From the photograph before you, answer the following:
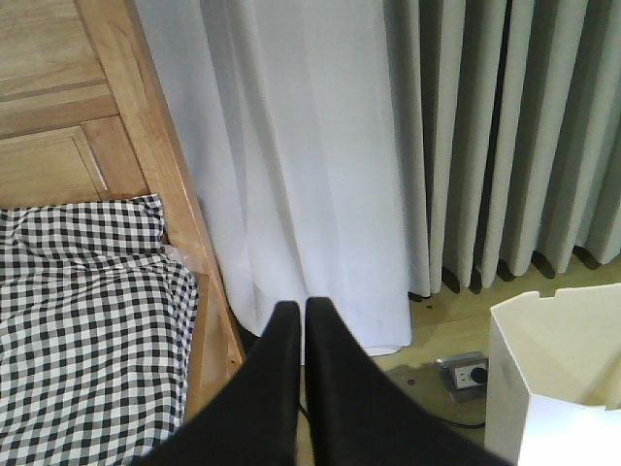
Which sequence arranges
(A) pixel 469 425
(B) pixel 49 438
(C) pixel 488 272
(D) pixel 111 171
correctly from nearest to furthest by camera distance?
(B) pixel 49 438 → (D) pixel 111 171 → (A) pixel 469 425 → (C) pixel 488 272

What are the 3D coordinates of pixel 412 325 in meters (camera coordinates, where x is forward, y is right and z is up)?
(1.313, 0.309, -0.304)

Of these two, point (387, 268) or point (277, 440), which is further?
point (387, 268)

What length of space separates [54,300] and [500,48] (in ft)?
3.09

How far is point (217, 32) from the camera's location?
0.86m

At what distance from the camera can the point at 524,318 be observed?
74.5 cm

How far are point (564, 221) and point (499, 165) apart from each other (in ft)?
1.02

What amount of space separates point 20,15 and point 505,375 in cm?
84.7

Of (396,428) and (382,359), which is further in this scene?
(382,359)

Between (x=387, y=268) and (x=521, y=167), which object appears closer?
(x=387, y=268)

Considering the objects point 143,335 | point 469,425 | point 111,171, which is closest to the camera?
point 143,335

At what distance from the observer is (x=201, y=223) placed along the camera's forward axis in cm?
93.3

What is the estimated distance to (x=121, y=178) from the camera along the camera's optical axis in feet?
2.75

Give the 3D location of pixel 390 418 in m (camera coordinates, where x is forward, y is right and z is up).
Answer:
(0.070, 0.013, -0.029)

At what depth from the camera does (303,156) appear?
0.93m

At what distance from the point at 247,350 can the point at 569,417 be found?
79.5cm

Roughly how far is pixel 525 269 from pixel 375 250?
1.847ft

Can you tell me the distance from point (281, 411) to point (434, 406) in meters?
1.17

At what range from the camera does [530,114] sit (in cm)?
111.7

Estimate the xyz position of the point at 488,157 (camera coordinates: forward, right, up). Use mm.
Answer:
(1150, 450, 134)

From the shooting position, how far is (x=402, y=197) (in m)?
1.02

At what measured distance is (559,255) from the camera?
4.379 feet

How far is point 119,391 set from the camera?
61.2 centimetres
